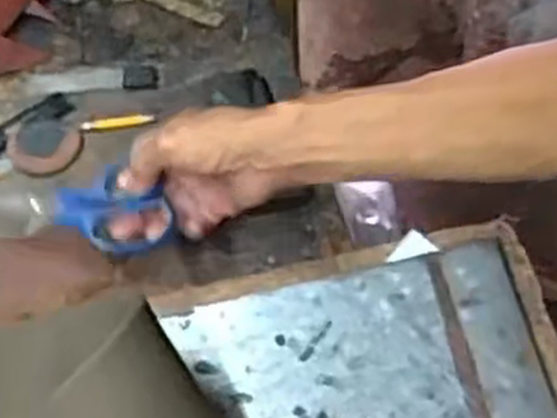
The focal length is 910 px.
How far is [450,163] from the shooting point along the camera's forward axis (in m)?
0.560

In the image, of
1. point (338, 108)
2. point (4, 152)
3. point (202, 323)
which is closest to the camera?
point (338, 108)

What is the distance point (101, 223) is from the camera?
2.158ft

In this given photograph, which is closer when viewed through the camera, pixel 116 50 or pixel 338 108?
pixel 338 108

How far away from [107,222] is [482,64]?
0.286 m

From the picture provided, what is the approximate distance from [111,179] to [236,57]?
0.222 m

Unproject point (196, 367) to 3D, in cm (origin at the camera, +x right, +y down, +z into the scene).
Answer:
(-5.4, 10.5, 61.5)

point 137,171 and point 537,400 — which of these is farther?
point 137,171

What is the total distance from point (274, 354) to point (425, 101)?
0.646 ft

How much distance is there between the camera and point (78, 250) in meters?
0.691

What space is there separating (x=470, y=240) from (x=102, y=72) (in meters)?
0.372

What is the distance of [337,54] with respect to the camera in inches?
80.05

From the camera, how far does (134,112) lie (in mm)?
780

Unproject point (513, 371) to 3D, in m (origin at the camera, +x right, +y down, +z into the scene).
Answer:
(0.153, 0.106, 0.591)

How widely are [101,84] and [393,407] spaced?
398mm

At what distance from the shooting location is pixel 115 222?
2.158 feet

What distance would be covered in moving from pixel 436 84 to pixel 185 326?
0.777ft

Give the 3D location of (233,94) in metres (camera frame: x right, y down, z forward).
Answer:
(-0.039, -0.100, 0.796)

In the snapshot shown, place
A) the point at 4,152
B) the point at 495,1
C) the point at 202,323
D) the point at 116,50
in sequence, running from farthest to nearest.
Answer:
1. the point at 495,1
2. the point at 116,50
3. the point at 4,152
4. the point at 202,323

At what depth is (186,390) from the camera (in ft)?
1.755

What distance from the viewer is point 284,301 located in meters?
0.637

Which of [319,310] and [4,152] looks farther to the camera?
[4,152]

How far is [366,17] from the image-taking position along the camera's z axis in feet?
6.911
